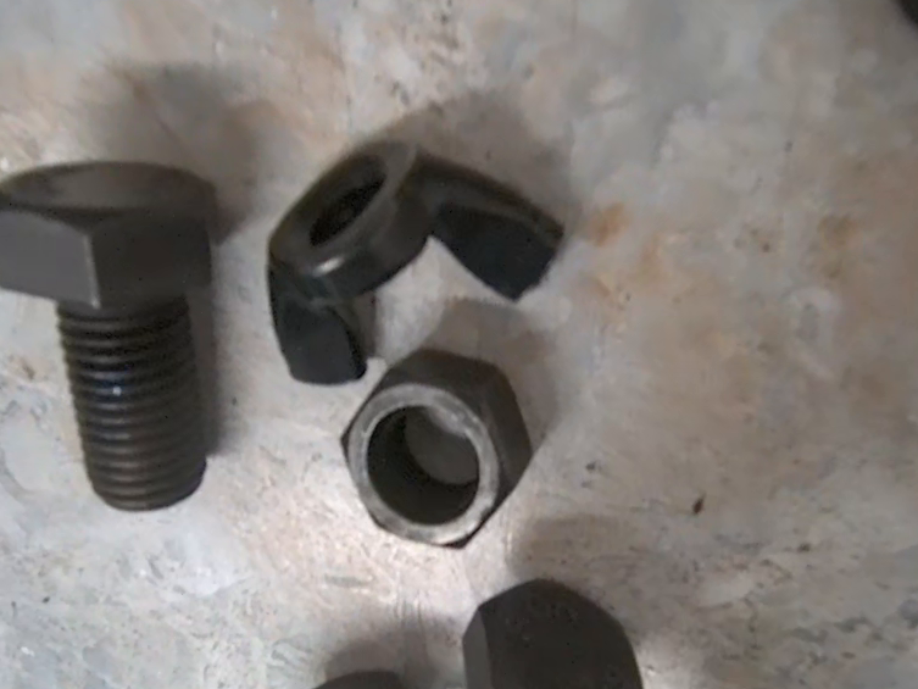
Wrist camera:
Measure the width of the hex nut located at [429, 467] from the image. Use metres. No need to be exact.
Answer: Approximately 0.02 m.
